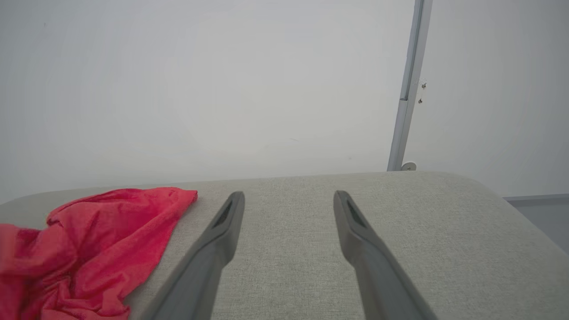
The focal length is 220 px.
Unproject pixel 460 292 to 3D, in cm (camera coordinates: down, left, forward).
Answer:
(14.0, -18.5, 22.4)

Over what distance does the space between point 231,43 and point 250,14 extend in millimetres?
67

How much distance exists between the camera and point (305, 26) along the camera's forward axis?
1.507 ft

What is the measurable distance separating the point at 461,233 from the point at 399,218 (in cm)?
7.8

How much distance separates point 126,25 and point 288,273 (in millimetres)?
567

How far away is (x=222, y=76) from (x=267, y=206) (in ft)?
1.06

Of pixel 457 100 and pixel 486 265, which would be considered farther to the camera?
pixel 457 100

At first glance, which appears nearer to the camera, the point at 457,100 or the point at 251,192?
the point at 251,192

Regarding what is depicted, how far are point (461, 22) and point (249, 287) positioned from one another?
0.69 metres

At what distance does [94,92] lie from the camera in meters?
0.52

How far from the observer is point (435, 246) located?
0.28m

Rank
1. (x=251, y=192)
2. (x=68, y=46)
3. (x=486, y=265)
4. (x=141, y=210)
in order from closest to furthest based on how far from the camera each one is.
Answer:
(x=486, y=265), (x=141, y=210), (x=251, y=192), (x=68, y=46)

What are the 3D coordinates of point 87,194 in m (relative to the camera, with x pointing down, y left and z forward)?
(0.075, 0.415, 0.458)

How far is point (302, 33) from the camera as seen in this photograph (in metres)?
0.47

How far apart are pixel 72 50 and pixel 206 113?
0.32m

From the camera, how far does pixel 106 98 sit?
20.60 inches

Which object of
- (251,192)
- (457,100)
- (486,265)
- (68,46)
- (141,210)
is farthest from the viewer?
(457,100)

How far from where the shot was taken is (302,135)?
570mm

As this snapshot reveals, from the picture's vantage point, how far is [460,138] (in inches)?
24.97

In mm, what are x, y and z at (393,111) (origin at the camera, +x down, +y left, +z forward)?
(-117, -269, 541)

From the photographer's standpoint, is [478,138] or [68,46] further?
[478,138]

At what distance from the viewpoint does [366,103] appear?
533mm

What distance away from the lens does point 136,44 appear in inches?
18.49
